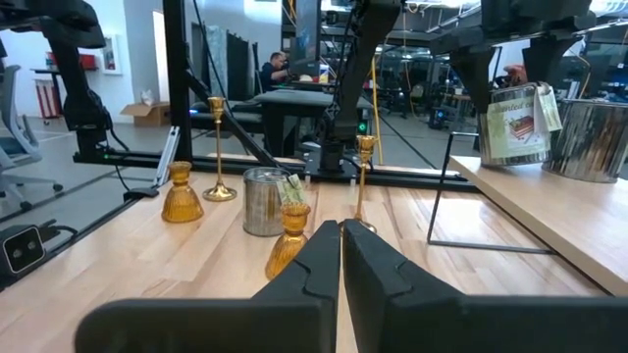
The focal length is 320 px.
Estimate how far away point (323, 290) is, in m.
0.060
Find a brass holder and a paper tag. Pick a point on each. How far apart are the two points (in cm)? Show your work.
Brass holder: at (219, 194), depth: about 63.1 cm
Paper tag: at (548, 124), depth: about 35.3 cm
Difference across the image: about 45.7 cm
Depth difference = 63.1 - 35.3 = 27.8 cm
Distance = sqrt(difference across the image^2 + depth difference^2) = sqrt(45.7^2 + 27.8^2) = 53.5 cm
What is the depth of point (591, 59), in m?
3.936
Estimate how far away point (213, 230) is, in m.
0.507
